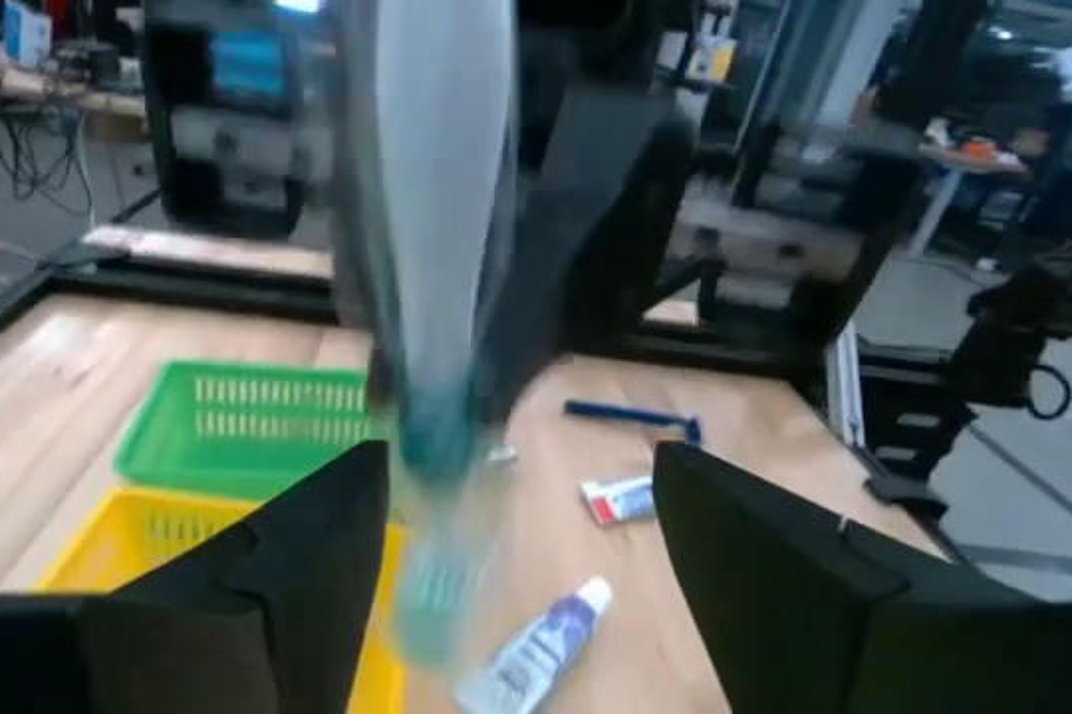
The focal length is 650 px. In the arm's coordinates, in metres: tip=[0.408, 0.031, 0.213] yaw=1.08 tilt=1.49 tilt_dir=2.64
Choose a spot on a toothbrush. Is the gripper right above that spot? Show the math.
Toothbrush: at (425, 260)
Spot straight below the gripper: (527, 474)
Gap right in the image ~ -0.021 m
Gap up in the image ~ -0.012 m (as if seen from straight overhead; perspective puts the point's pixel above the landing spot)
Image right, in the arm's axes = (cos(yaw), sin(yaw)) = (cos(1.08), sin(1.08)) = (0.471, 0.882)
Image up, in the arm's axes = (-sin(yaw), cos(yaw)) = (-0.882, 0.471)
Move = gap right * image right + gap up * image up = -0.021 * (0.471, 0.882) + (-0.012) * (-0.882, 0.471) = (0.001, -0.024) m
Target = tip + move = (0.408, 0.031) + (0.001, -0.024) = (0.409, 0.007) m
Length of the move = sqrt(0.001**2 + (-0.024)**2) = 0.024 m
Lined up (within 0.02 m)? 0.024 >= 0.02, so no
